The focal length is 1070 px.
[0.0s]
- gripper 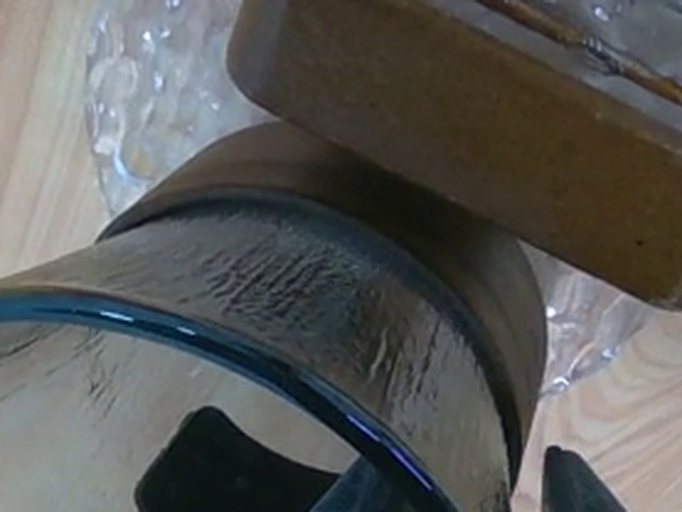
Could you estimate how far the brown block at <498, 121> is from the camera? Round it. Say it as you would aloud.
eleven centimetres
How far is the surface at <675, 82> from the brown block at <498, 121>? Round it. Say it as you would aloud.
two centimetres
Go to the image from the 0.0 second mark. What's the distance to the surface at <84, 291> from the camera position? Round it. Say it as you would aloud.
eleven centimetres
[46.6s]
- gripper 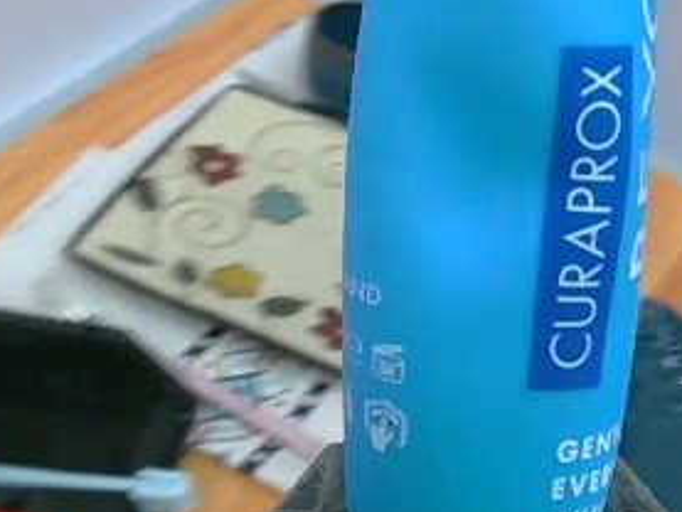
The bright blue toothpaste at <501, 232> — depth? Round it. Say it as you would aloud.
nine centimetres
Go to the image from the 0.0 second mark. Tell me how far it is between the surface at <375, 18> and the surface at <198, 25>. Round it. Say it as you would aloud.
ten centimetres
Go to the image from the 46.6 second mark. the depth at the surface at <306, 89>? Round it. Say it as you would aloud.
eighty-six centimetres
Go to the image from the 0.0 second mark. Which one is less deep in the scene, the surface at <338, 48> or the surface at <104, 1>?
the surface at <338, 48>
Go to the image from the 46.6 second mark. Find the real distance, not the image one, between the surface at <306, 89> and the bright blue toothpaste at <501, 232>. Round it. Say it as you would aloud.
seventy-eight centimetres
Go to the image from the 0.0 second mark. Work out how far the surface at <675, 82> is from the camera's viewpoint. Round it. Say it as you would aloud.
eleven centimetres
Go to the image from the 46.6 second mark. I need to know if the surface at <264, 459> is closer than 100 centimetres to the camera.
yep
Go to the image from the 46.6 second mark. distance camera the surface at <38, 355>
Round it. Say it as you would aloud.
sixty centimetres
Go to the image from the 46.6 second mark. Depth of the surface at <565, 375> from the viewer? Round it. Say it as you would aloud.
ten centimetres
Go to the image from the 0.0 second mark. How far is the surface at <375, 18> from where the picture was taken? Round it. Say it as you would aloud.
eleven centimetres
